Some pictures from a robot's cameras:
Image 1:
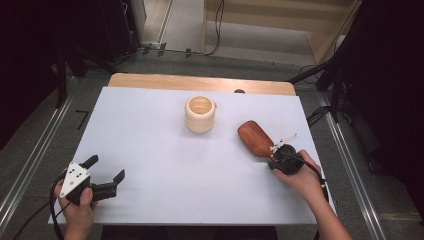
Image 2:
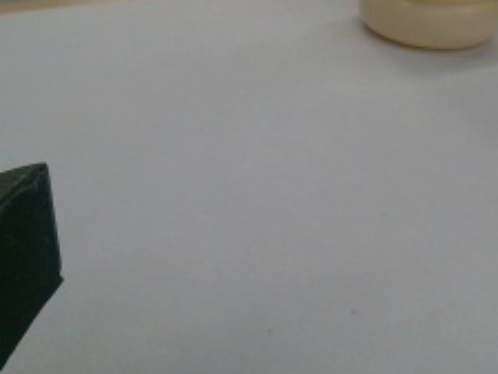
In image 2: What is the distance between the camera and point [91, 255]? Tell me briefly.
Somewhere near 175mm.
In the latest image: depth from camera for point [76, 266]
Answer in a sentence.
That's 171mm.
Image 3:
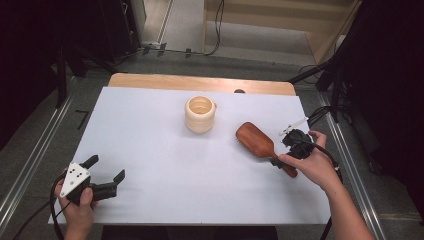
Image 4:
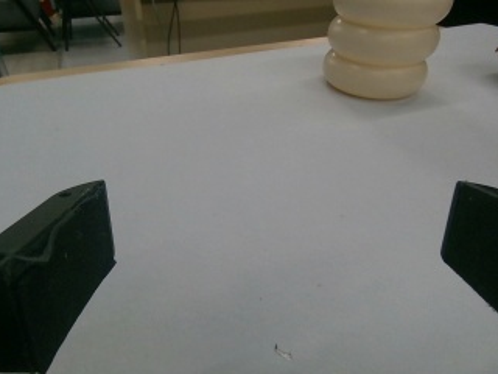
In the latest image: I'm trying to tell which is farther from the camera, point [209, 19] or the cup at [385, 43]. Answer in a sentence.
That would be point [209, 19].
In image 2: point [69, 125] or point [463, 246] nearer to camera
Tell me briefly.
Point [463, 246], it seems.
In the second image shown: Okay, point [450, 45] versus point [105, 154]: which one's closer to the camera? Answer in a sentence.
Point [105, 154] is the nearer one.
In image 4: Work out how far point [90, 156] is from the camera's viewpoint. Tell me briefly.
Somewhere near 239mm.
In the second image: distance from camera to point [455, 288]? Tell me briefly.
168mm or so.
